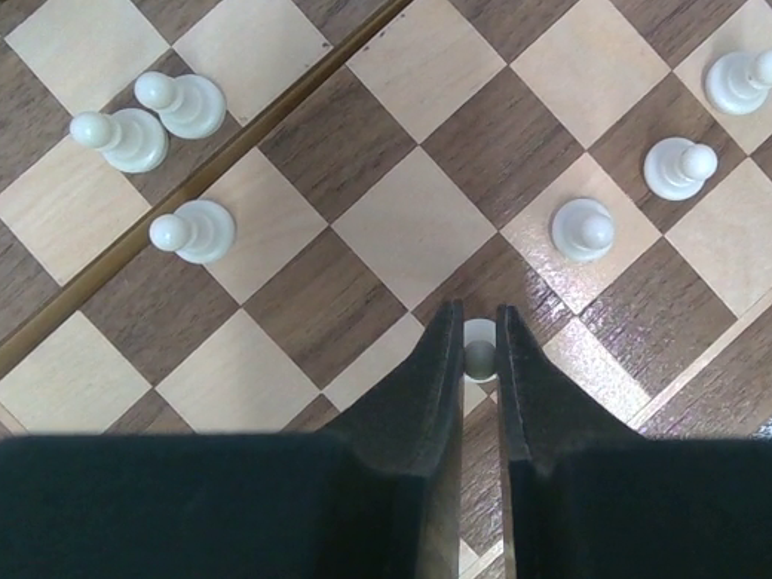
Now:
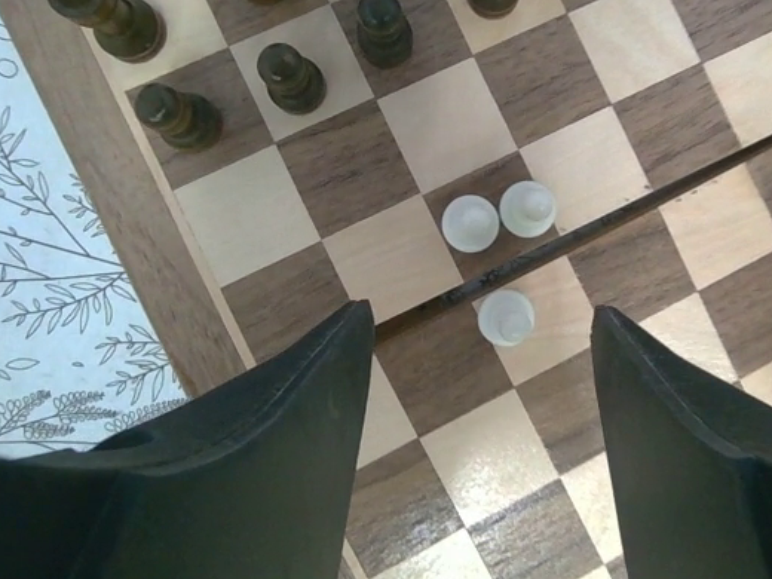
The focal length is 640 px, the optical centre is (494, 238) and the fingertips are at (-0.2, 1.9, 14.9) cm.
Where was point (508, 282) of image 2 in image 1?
[201, 193]
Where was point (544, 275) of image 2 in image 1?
[238, 174]
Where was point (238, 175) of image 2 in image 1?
out of view
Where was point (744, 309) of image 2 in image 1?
[481, 150]
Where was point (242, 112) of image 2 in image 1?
out of view
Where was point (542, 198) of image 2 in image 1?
[204, 90]
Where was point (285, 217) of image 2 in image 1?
out of view
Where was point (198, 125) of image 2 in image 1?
out of view
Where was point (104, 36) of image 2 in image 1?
out of view
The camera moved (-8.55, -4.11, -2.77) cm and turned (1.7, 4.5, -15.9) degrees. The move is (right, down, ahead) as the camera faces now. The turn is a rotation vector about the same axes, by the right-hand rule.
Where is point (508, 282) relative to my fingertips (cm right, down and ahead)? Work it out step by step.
Match in image 1: (201, 193)
Lens distortion: small
Without the rotation = (201, 193) rotated by (-1.7, -4.5, 15.9) degrees = (162, 122)
Disparity in x = 162 − 508 = -346 px
Pixels from centre = 162 − 494 = -332 px
Depth = (focal length × move right − pixels from centre × move ahead) / disparity = (640 × (-8.55) − (-332) × (-2.77)) / (-346) = (-5472 − 919.64) / (-346) = -6391.64 / (-346) = 18.5 cm
Right of the camera = (x − centre x) × depth / focal length = (508 − 494) × 18.5 / 640 = 0.4 cm
Down from the camera = (y − centre y) × depth / focal length = (282 − 238) × 18.5 / 640 = 1.3 cm
From the fingertips = (right, down, depth) − fingertips = (0.4, 1.3, 18.5) − (-0.2, 1.9, 14.9) = (0.6, -0.6, 3.6) cm
Between the fingers? no
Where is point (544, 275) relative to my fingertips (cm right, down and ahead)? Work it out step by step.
Match in image 1: (238, 174)
Lens distortion: small
Without the rotation = (238, 174) rotated by (-1.7, -4.5, 15.9) degrees = (206, 114)
Disparity in x = 206 − 544 = -338 px
Pixels from centre = 206 − 494 = -288 px
Depth = (focal length × move right − pixels from centre × move ahead) / disparity = (640 × (-8.55) − (-288) × (-2.77)) / (-338) = (-5472 − 797.76) / (-338) = -6269.76 / (-338) = 18.5 cm
Right of the camera = (x − centre x) × depth / focal length = (544 − 494) × 18.5 / 640 = 1.4 cm
Down from the camera = (y − centre y) × depth / focal length = (275 − 238) × 18.5 / 640 = 1.1 cm
From the fingertips = (right, down, depth) − fingertips = (1.4, 1.1, 18.5) − (-0.2, 1.9, 14.9) = (1.6, -0.8, 3.6) cm
Between the fingers? no
